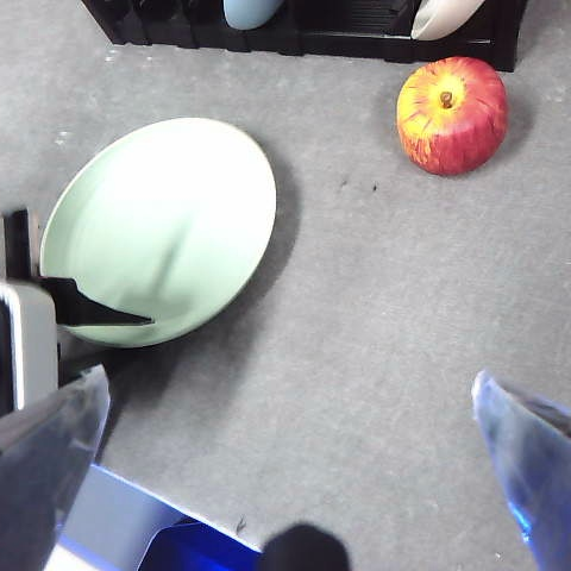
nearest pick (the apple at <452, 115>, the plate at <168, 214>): the apple
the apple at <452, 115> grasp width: 2.7 inches
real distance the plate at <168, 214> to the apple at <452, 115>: 9.3 inches
